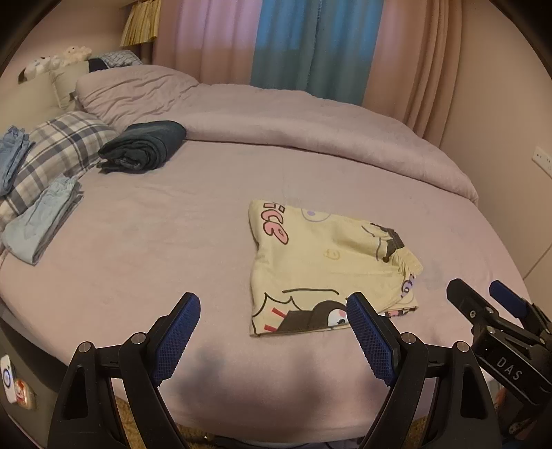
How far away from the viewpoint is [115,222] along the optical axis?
0.307 metres

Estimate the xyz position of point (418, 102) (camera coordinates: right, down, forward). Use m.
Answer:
(0.990, -0.913, 0.998)

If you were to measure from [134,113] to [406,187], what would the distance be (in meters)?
0.989

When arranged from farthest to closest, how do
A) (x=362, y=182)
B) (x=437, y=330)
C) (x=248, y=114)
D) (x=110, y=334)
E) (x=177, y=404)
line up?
(x=248, y=114)
(x=362, y=182)
(x=437, y=330)
(x=110, y=334)
(x=177, y=404)

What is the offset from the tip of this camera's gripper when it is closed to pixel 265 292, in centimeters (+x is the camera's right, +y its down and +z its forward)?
(-0.9, 2.8, 9.9)

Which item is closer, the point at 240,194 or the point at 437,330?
the point at 437,330

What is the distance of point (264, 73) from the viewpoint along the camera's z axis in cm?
106.1

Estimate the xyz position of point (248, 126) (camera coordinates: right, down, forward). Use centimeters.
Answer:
(-7.6, -32.4, 57.5)

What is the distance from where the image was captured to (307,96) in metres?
0.975

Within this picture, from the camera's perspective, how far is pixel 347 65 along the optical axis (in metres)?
0.951

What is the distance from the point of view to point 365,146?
0.585 metres

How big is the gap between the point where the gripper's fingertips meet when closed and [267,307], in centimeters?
9.8

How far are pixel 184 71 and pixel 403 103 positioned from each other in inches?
59.63

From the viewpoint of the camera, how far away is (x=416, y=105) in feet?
3.343

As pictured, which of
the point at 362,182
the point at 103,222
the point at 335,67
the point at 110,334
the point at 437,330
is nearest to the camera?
the point at 110,334

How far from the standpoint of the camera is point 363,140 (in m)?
0.587

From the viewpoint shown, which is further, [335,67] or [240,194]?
[335,67]

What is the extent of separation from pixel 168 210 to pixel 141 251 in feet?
0.329

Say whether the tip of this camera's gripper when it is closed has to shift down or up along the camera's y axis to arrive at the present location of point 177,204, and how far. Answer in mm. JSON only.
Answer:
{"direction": "up", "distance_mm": 91}

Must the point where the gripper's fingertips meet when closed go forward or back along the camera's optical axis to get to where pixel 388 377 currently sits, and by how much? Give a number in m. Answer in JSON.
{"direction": "back", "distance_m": 0.073}

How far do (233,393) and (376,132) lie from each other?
88.7cm

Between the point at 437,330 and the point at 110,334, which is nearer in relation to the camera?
the point at 110,334

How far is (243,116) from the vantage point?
0.587m

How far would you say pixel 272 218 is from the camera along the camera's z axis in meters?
0.306

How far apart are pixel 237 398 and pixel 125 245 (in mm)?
270

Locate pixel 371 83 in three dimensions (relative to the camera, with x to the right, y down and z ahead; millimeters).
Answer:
(639, -997, 1024)

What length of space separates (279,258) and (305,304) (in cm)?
6.6
